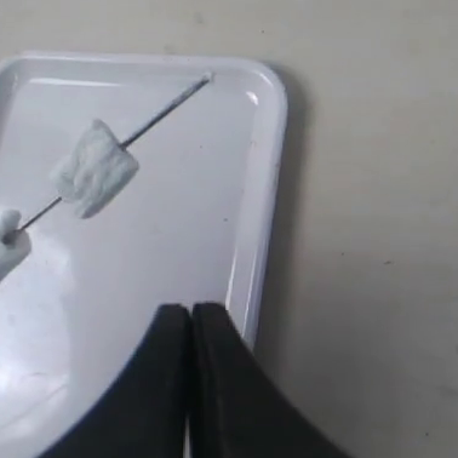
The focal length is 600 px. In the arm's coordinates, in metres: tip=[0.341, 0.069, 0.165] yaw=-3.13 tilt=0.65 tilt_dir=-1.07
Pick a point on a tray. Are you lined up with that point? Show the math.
Tray: pixel (17, 361)
Where the gripper would land, going straight down: (312, 331)
Offset right in the image ≈ -0.161 m
Offset up in the image ≈ -0.019 m
Image right, in the arm's axes = (cos(yaw), sin(yaw)) = (cos(-3.13), sin(-3.13)) = (-1.000, -0.012)
Image up, in the arm's axes = (-sin(yaw), cos(yaw)) = (0.012, -1.000)
Move = offset right * image right + offset up * image up = -0.161 * (-1.000, -0.012) + (-0.019) * (0.012, -1.000) = (0.161, 0.021) m
Target = tip + move = (0.341, 0.069) + (0.161, 0.021) = (0.502, 0.090) m
Distance to move = sqrt(0.161^2 + 0.021^2) = 0.162 m
Lined up (within 0.02 m)? 0.162 >= 0.02, so no
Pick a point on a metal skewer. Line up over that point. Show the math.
Metal skewer: pixel (205, 79)
Where the gripper would land, going straight down: (312, 331)
Offset right in the image ≈ -0.057 m
Offset up in the image ≈ 0.139 m
Image right, in the arm's axes = (cos(yaw), sin(yaw)) = (cos(-3.13), sin(-3.13)) = (-1.000, -0.012)
Image up, in the arm's axes = (-sin(yaw), cos(yaw)) = (0.012, -1.000)
Move = offset right * image right + offset up * image up = -0.057 * (-1.000, -0.012) + 0.139 * (0.012, -1.000) = (0.059, -0.138) m
Target = tip + move = (0.341, 0.069) + (0.059, -0.138) = (0.400, -0.069) m
Distance to move = sqrt(0.059^2 + (-0.138)^2) = 0.150 m
Lined up before the move (within 0.02 m)? 0.150 >= 0.02, so no
